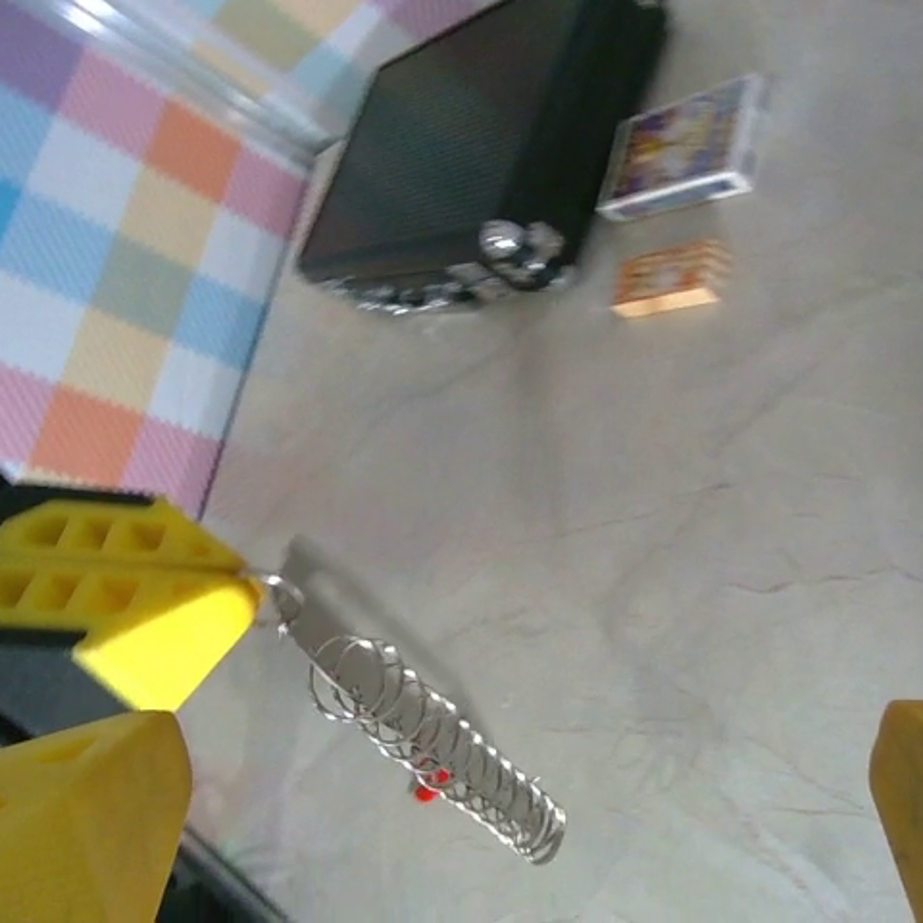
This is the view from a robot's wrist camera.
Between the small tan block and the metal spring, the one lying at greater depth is the small tan block.
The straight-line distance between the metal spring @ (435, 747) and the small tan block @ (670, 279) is 10 inches.
